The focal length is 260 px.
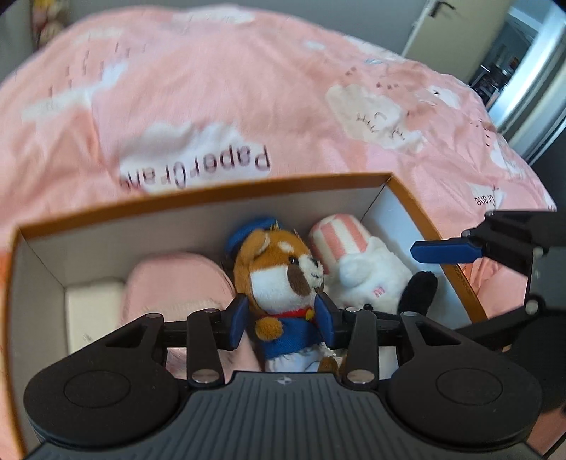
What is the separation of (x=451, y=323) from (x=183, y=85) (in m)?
0.37

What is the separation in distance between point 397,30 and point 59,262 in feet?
6.86

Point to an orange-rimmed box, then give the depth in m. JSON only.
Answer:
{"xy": [212, 192], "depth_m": 0.155}

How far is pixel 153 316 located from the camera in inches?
3.69

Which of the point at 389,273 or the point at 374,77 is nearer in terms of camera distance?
the point at 389,273

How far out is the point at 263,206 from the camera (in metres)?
0.18

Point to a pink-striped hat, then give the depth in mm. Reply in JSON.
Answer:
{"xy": [340, 237], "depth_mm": 211}

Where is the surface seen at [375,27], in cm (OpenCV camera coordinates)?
(61.1, -143.1, 128.1)

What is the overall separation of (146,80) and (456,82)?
113.9 centimetres

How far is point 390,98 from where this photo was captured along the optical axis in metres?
0.44

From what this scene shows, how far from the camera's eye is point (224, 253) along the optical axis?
0.21 m

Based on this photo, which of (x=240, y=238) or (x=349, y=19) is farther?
(x=349, y=19)

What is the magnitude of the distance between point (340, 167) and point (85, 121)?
32.3 centimetres

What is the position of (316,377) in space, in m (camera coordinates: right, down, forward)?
(0.008, 0.035, 0.061)

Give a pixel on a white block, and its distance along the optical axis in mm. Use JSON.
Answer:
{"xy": [92, 301], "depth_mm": 166}

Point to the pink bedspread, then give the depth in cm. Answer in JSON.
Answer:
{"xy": [247, 88], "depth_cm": 27.3}

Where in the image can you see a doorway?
(510,70)

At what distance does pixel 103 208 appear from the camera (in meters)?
0.13

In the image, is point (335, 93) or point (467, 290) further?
point (335, 93)

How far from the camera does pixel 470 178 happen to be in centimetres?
41.5

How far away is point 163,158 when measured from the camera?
251 millimetres

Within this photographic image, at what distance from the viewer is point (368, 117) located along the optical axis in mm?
413
